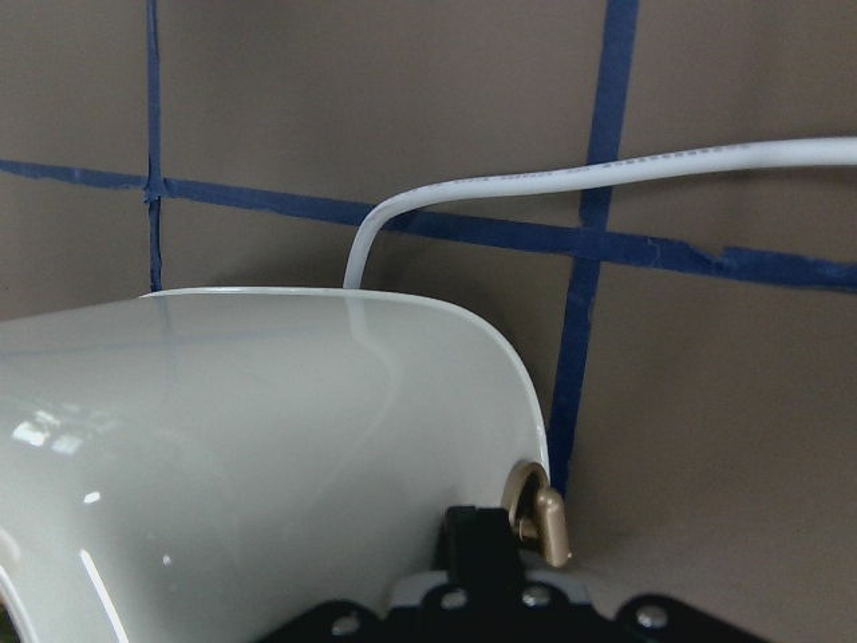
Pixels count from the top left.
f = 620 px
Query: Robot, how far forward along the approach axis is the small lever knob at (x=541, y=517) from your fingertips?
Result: About 3.2 cm.
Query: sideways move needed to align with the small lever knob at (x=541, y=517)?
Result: 2.2 cm right.
